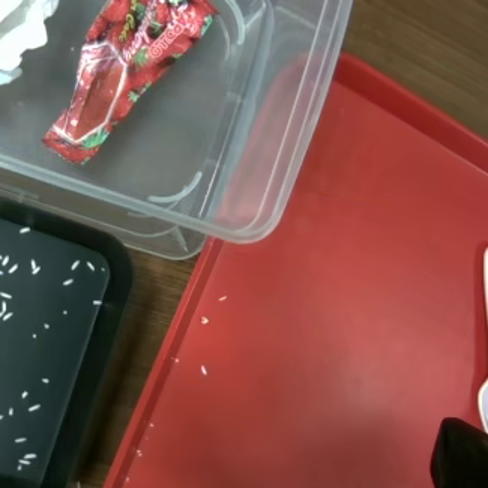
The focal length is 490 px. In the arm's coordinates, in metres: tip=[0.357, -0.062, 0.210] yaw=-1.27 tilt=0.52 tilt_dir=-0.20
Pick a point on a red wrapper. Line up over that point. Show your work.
Red wrapper: at (144, 32)
Going straight down, the gripper lands at: (108, 323)
Offset right in the image ~ 0.018 m
Offset up in the image ~ 0.176 m
Image right, in the arm's axes = (cos(yaw), sin(yaw)) = (cos(-1.27), sin(-1.27)) = (0.296, -0.955)
Image up, in the arm's axes = (-sin(yaw), cos(yaw)) = (0.955, 0.296)
Move = offset right * image right + offset up * image up = 0.018 * (0.296, -0.955) + 0.176 * (0.955, 0.296) = (0.173, 0.035) m
New position = tip + move = (0.357, -0.062) + (0.173, 0.035) = (0.530, -0.027) m
Length of the move = sqrt(0.173**2 + 0.035**2) = 0.177 m
Lined up before the move (within 0.02 m)? 0.177 >= 0.02, so no
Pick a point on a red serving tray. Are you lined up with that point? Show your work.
Red serving tray: at (322, 361)
Going straight down, the gripper lands at: (108, 323)
Offset right in the image ~ 0.150 m
Offset up in the image ~ -0.030 m
Image right, in the arm's axes = (cos(yaw), sin(yaw)) = (cos(-1.27), sin(-1.27)) = (0.296, -0.955)
Image up, in the arm's axes = (-sin(yaw), cos(yaw)) = (0.955, 0.296)
Move = offset right * image right + offset up * image up = 0.150 * (0.296, -0.955) + (-0.030) * (0.955, 0.296) = (0.016, -0.152) m
New position = tip + move = (0.357, -0.062) + (0.016, -0.152) = (0.373, -0.214) m
Length of the move = sqrt(0.016**2 + (-0.152)**2) = 0.153 m
Lined up (within 0.02 m)? 0.153 >= 0.02, so no
